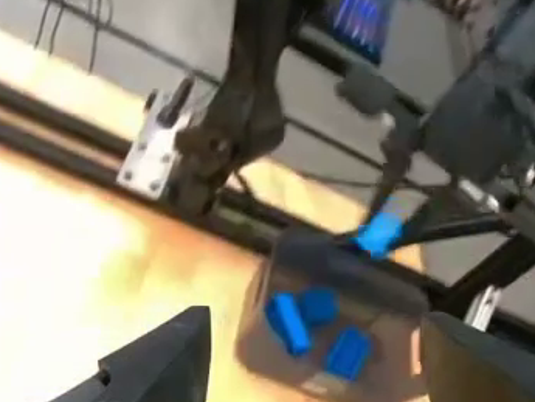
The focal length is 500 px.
**How far away is the small blue block at pixel column 283, row 315 from the hand's fingertips?
a) 4.5 inches b) 16.2 inches c) 8.5 inches d) 30.8 inches**
b)

